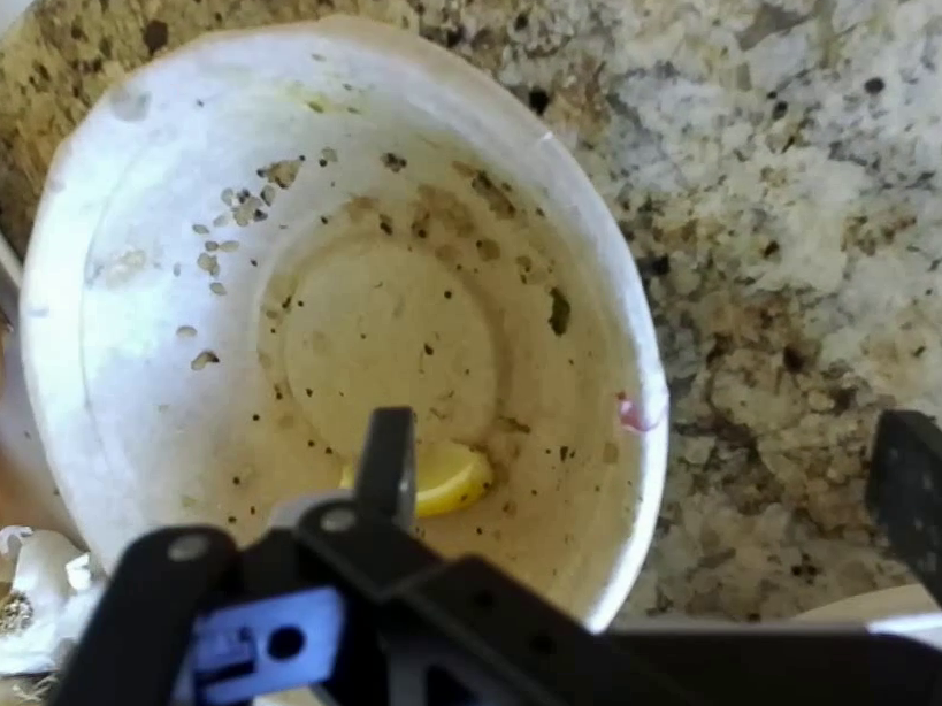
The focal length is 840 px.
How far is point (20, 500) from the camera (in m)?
0.36
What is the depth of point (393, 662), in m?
0.10
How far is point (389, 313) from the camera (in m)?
0.29
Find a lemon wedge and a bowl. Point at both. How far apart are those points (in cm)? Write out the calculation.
Lemon wedge: pixel (454, 470), depth ≈ 28.1 cm
Bowl: pixel (327, 250), depth ≈ 29.2 cm
Offset in the image plane ≈ 8.7 cm
Depth offset = 29.2 - 28.1 = 1.1 cm
Straight-line distance = sqrt(offset in the image plane^2 + depth offset^2) = sqrt(8.7^2 + 1.1^2) = 8.8 cm
